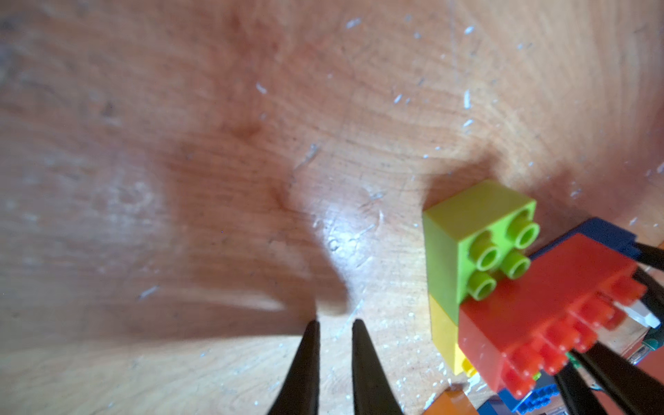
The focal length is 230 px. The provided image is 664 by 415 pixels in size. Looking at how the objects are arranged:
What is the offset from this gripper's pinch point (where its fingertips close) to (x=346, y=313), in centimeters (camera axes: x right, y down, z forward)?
(0.5, -0.4, 0.7)

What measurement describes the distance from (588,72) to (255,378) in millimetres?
178

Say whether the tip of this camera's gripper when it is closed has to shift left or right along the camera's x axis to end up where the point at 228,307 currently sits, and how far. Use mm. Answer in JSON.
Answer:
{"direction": "left", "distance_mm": 36}

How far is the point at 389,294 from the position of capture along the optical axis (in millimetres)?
107

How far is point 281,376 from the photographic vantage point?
0.10 meters

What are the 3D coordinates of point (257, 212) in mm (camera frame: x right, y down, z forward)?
(-22, 3, 67)

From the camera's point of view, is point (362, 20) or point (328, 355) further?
point (328, 355)

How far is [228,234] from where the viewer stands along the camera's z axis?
0.220ft

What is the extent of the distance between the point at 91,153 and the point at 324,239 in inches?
2.42

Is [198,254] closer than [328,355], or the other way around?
[198,254]

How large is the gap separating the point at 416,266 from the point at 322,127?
0.244 feet

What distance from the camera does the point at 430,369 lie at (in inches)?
6.38

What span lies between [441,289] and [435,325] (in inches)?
1.48

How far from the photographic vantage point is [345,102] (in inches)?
2.46

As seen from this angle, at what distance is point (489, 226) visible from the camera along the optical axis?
7.8 centimetres

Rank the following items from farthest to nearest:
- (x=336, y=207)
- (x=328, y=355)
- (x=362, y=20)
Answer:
1. (x=328, y=355)
2. (x=336, y=207)
3. (x=362, y=20)

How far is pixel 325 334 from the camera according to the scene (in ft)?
0.34

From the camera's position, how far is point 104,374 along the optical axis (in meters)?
0.07

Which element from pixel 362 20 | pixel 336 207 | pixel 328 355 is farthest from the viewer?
pixel 328 355

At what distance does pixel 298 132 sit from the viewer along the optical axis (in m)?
0.06

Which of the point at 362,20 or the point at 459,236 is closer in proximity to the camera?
the point at 362,20

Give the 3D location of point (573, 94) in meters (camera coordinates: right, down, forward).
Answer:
(0.095, -0.040, 0.092)

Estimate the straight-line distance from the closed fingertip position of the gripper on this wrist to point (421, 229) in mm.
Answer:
53

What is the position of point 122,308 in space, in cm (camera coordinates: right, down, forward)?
(-6.0, 2.8, 6.6)

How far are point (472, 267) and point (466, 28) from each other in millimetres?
73

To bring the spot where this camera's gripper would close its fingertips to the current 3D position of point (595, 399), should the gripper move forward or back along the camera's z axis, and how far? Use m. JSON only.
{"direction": "forward", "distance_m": 0.027}

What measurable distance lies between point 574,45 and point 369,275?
0.11 m
